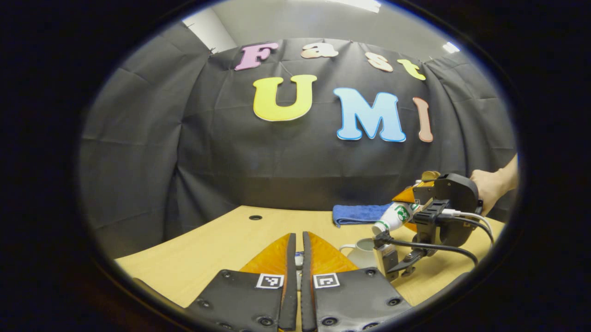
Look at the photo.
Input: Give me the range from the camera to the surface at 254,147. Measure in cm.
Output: 68.0
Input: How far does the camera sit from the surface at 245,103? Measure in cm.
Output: 67.8
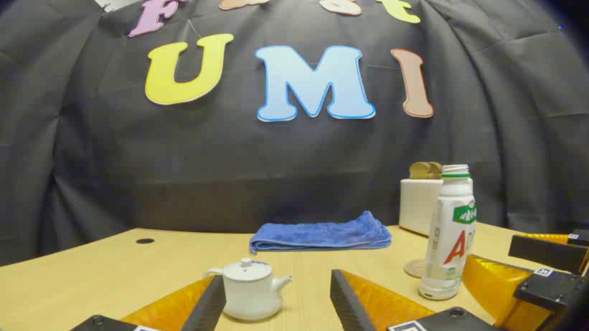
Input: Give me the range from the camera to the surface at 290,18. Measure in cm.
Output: 75.0
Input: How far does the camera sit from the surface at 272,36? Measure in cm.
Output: 73.4
